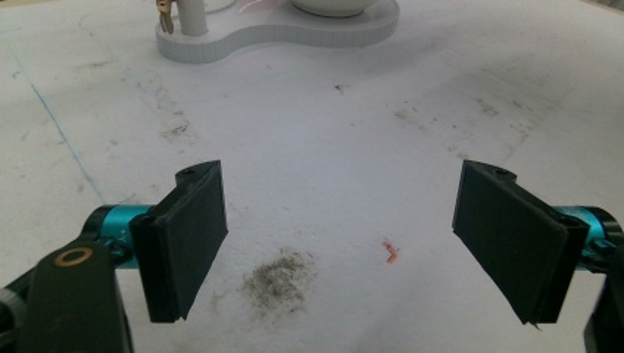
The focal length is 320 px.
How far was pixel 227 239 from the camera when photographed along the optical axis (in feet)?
0.481

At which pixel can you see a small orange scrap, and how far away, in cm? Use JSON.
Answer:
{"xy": [390, 250], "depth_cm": 15.2}

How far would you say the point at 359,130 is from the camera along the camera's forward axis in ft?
0.693

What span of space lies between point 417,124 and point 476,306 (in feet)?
0.413

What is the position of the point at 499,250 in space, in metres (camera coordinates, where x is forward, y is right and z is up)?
(0.085, 0.050, -0.020)

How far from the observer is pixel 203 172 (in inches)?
3.69

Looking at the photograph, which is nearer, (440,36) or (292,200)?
(292,200)

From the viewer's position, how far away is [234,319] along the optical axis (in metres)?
0.123

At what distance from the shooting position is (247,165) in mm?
179

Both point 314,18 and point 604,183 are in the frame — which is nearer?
point 604,183

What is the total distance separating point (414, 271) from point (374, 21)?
0.252 metres

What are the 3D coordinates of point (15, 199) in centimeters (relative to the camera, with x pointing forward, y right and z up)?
(14.8, -13.9, -1.1)

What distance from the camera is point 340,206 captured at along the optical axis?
167 millimetres

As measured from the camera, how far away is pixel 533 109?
255 mm

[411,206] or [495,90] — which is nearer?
[411,206]

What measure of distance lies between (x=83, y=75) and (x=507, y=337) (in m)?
0.288

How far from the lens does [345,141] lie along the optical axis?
202 millimetres

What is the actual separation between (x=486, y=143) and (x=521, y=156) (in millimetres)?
24
